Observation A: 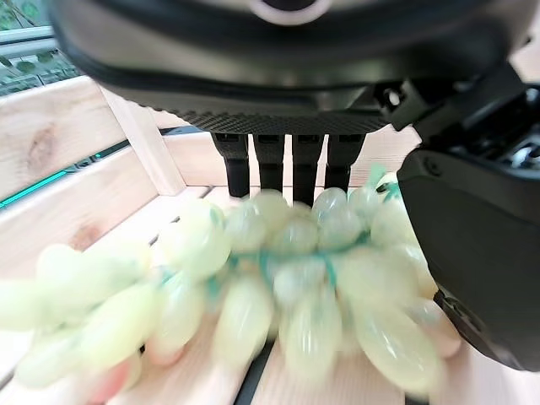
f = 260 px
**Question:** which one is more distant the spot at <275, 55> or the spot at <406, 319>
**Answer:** The spot at <406, 319>

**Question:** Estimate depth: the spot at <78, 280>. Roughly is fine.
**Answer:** 4 in

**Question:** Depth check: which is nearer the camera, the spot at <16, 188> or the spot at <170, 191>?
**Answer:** The spot at <16, 188>

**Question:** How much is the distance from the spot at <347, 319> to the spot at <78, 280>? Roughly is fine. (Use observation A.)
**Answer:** 4 in

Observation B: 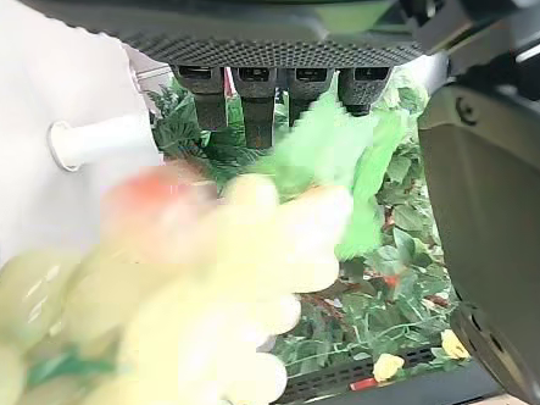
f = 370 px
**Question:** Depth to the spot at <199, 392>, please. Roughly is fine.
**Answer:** 4 in

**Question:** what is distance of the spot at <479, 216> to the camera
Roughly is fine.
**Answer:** 3 in

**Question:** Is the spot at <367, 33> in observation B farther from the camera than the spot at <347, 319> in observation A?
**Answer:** No

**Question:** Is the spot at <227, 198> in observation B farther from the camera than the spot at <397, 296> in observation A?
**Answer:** Yes

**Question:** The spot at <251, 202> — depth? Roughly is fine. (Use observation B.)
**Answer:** 4 in

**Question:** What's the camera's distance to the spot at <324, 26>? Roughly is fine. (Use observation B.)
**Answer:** 2 in

